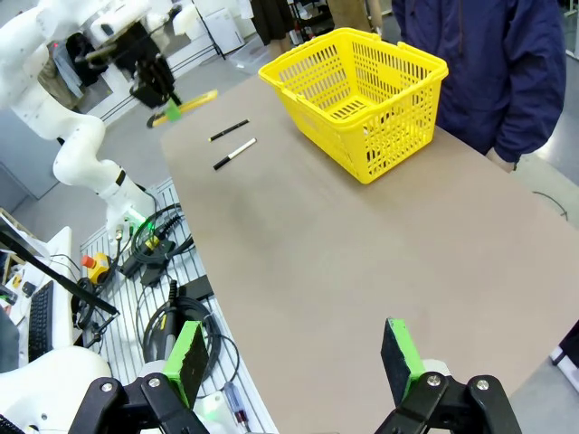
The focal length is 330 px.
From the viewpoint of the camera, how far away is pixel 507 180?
0.524 meters

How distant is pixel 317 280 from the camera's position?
0.553 meters

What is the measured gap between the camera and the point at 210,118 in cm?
103.1

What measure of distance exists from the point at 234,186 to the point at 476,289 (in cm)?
56.6

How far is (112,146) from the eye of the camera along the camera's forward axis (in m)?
3.471

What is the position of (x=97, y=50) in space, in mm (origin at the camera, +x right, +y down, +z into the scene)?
(-280, -257, 373)

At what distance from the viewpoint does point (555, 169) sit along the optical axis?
143.1 cm

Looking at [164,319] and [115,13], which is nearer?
[115,13]

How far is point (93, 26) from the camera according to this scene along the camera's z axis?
33.4 centimetres

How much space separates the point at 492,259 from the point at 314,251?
0.312 meters

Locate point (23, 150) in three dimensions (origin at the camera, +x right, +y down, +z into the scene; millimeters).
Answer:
(-3364, -958, 3109)

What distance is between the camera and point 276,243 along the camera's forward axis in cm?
63.1

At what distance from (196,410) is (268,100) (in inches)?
34.40

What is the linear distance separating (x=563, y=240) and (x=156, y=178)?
108.42 inches

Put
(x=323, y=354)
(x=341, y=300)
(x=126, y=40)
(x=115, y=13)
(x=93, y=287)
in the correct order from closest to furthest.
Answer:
(x=115, y=13)
(x=126, y=40)
(x=323, y=354)
(x=341, y=300)
(x=93, y=287)

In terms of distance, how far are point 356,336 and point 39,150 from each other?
14.563 ft

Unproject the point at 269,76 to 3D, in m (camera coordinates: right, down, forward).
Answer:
(-0.045, -0.340, 0.693)

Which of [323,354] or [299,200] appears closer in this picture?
[323,354]

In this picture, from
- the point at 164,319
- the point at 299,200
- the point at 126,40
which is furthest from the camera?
the point at 164,319

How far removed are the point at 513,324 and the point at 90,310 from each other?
3.540 feet

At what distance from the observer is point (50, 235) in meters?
2.844

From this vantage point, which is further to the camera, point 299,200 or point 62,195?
point 62,195

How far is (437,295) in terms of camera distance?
463 mm
